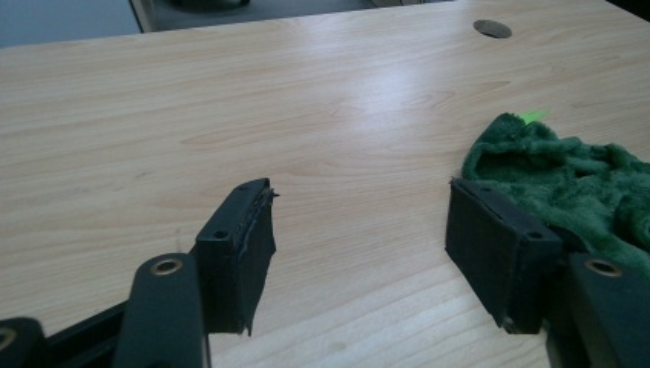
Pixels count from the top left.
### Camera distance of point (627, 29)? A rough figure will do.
44 cm.

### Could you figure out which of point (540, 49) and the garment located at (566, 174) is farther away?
Point (540, 49).

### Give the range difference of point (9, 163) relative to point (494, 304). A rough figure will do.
16 cm.

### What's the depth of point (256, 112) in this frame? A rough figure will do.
29 cm.

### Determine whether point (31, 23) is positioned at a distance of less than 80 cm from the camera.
No.

